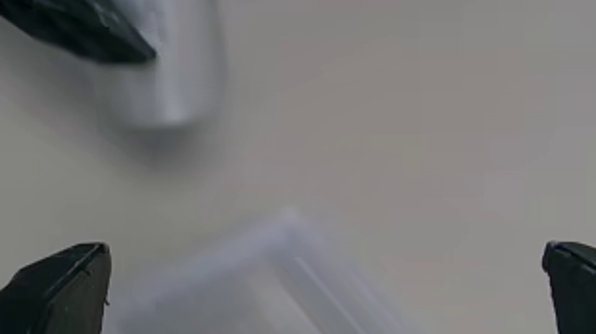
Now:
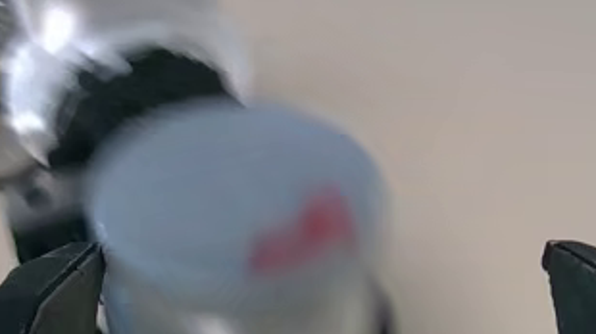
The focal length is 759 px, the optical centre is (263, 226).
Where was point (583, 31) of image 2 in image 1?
out of view
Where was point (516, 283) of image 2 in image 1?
[264, 103]
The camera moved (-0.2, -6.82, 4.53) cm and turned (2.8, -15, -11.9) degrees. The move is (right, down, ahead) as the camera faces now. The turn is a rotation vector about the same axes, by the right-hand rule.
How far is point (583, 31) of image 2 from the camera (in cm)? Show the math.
In image 1: out of view, so can't triangulate
Depth by eye ≈ 56.6 cm
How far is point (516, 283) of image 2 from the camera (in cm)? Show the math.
In image 1: (264, 103)
Lens distortion: small
Without the rotation = (264, 103) rotated by (-2.8, 15, 11.9) degrees = (488, 161)
Shift in y = 161 - 283 = -122 px
Pixels from centre = 161 - 226 = -65 px
Depth = (focal length * move down - pixels from centre * move ahead) / shift = (759 * (-6.82) - (-65) * 4.53) / (-122) = (-5176.38 - (-294.45)) / (-122) = -4881.93 / (-122) = 40.0 cm
